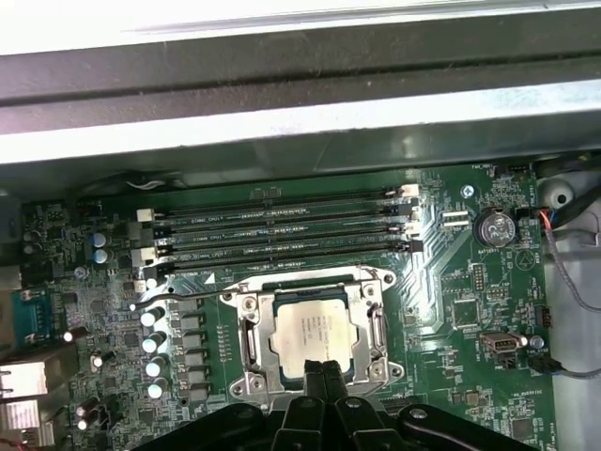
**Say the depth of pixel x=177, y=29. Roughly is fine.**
0.23 meters

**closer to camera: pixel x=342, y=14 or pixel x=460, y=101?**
pixel x=460, y=101

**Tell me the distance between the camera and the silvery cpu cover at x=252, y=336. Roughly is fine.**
0.21 meters

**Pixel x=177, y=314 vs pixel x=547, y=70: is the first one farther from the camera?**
yes

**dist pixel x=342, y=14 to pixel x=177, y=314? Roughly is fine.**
0.21 meters

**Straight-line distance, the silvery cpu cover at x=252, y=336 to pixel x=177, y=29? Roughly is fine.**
0.19 meters

